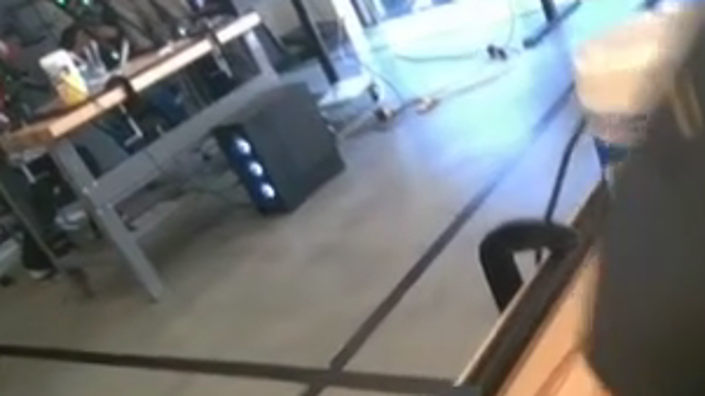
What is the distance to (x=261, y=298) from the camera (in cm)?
312.3

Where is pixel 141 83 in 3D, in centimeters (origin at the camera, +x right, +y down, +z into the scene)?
(-89.3, -49.0, 362.0)

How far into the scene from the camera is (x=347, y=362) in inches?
94.64

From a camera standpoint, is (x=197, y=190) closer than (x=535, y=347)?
No

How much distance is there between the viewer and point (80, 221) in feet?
13.283

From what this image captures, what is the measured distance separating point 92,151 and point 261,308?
3.952ft

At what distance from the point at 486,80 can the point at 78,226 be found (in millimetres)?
2312

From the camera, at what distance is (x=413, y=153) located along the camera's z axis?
3911mm

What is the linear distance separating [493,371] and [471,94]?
3.954m

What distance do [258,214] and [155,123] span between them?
0.647 meters

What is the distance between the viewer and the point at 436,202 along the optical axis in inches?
127.37

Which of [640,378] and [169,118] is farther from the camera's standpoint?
[169,118]

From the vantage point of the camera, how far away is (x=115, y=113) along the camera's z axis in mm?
3680

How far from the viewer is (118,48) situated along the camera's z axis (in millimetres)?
4057

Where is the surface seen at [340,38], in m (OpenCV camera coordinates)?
(-0.051, -1.126, 5.668)

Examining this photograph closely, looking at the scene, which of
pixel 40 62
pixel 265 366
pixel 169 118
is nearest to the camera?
pixel 265 366

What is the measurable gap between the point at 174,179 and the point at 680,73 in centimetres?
410.1

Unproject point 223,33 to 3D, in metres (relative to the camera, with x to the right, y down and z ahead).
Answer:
(-0.589, -0.776, 3.919)

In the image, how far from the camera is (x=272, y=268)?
10.987 feet

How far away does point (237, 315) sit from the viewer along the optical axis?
3.082m

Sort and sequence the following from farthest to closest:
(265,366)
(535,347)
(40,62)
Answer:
(40,62) → (265,366) → (535,347)

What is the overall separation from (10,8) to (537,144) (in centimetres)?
258.5

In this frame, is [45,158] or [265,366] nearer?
[265,366]
